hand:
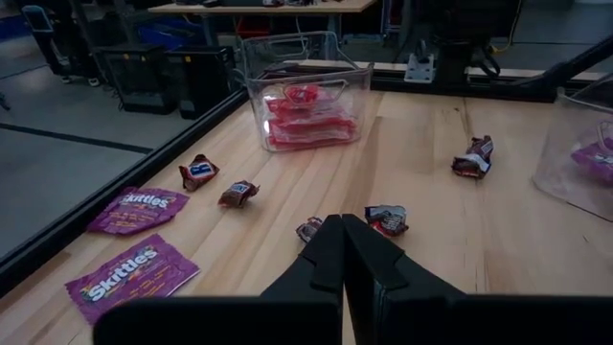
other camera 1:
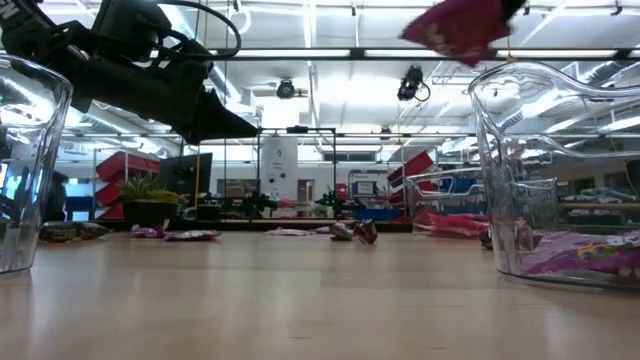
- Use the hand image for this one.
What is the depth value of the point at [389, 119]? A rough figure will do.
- 502 millimetres.
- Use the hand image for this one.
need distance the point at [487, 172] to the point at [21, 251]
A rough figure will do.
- They're about 489 millimetres apart.
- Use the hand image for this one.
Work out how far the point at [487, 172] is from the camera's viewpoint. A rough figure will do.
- The camera is 370 millimetres from the point at [487, 172].
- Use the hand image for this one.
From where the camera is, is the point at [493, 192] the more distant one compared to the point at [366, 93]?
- no
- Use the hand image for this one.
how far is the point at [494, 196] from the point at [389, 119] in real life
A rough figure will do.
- I'd say 215 millimetres.
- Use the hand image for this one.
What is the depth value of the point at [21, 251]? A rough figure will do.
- That's 280 millimetres.
